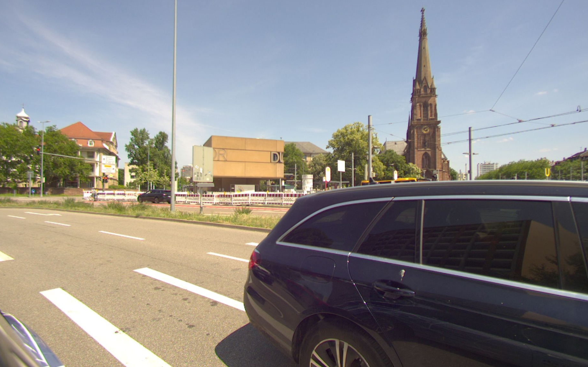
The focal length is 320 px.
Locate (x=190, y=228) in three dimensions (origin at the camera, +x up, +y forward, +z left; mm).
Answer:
(-1591, 11464, 3779)

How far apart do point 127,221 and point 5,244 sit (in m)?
5.89

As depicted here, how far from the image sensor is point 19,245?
8.22 metres

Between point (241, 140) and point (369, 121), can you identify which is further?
point (241, 140)

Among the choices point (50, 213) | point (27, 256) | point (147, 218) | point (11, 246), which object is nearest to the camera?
point (27, 256)

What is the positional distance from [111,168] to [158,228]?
3912 centimetres

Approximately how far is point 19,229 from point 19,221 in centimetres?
425

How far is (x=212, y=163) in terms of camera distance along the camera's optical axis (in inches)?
598

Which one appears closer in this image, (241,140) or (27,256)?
(27,256)

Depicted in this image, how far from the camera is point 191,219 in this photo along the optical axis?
42.8 feet

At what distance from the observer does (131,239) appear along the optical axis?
30.0ft

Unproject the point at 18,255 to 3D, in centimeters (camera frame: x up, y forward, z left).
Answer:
(-159, 716, 633)

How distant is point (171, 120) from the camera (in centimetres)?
1602

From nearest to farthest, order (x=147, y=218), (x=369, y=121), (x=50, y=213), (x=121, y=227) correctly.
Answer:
1. (x=121, y=227)
2. (x=147, y=218)
3. (x=50, y=213)
4. (x=369, y=121)

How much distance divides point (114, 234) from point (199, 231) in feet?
8.69

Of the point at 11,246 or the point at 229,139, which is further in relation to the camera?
the point at 229,139

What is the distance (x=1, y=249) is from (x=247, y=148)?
104 ft

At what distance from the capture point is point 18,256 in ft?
22.5

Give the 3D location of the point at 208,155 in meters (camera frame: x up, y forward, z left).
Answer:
(1.29, 15.02, 4.11)

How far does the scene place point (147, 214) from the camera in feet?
49.6

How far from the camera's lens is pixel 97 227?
12.0 m

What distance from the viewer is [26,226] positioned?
13.0 metres

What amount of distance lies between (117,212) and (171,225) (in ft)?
28.5
